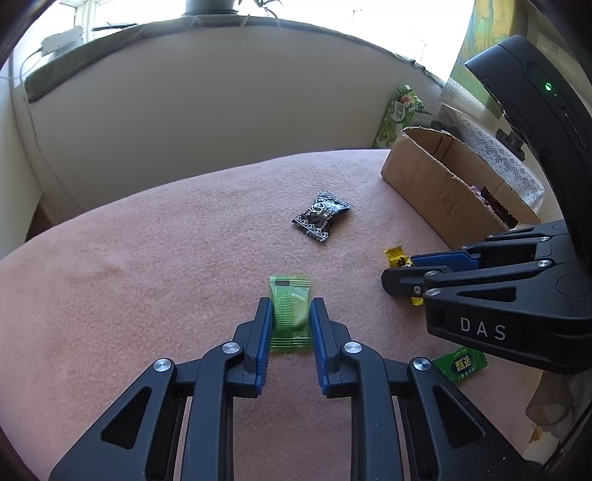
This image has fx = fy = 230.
- How far does the camera sit from the light green candy at (289, 315)?
1. 3.9cm
2. 20.5cm
3. 6.8cm
4. 11.8cm
- 4
- The green carton at (402, 111): less than 40cm from camera?
1. Yes
2. No
- 2
- What's the distance to the pink cloth at (148, 259) from the camera position?
1. 13.0cm
2. 1.2cm
3. 2.7cm
4. 5.9cm
- 1
- What is the true 3D distance from the point at (325, 284) to the light green candy at (289, 315)?
1. 7.2cm
2. 3.5cm
- 2
- Can you tell how far the cardboard box at (437, 185) is from the camera?
1. 16.8cm
2. 9.5cm
- 1
- What's the z-distance of the point at (332, 289) from the camera?
1. 14.2cm
2. 25.3cm
- 1
